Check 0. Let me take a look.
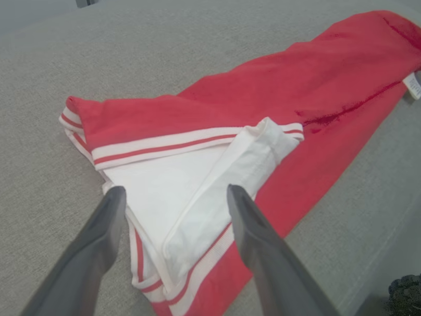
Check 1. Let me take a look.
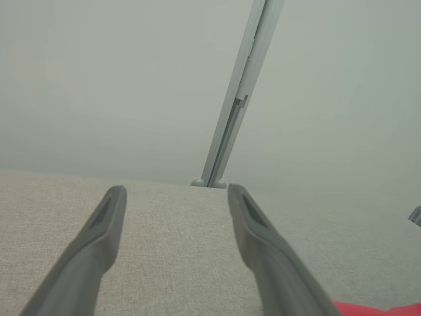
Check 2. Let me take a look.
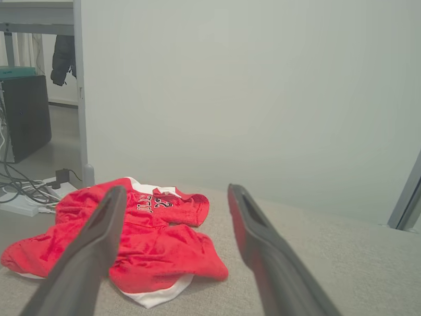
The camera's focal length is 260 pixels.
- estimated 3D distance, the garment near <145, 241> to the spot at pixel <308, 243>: 23.5 centimeters
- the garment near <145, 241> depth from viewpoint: 31.0 centimeters
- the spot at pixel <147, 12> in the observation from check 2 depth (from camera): 70.9 centimeters
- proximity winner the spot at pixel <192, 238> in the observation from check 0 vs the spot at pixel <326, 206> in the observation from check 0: the spot at pixel <192, 238> in the observation from check 0
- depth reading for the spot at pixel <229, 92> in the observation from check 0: 23.8 centimeters
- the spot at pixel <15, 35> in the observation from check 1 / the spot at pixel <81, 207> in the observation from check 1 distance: 42.8 centimeters
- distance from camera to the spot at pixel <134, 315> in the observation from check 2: 23.2 centimeters
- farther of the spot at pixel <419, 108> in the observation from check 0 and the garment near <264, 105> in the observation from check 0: the spot at pixel <419, 108> in the observation from check 0
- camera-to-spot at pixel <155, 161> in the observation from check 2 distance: 83.9 centimeters
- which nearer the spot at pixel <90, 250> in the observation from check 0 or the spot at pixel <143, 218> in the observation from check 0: the spot at pixel <90, 250> in the observation from check 0
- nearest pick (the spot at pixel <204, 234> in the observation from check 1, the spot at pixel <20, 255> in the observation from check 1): the spot at pixel <20, 255> in the observation from check 1
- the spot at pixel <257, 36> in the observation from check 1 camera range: 65.9 centimeters
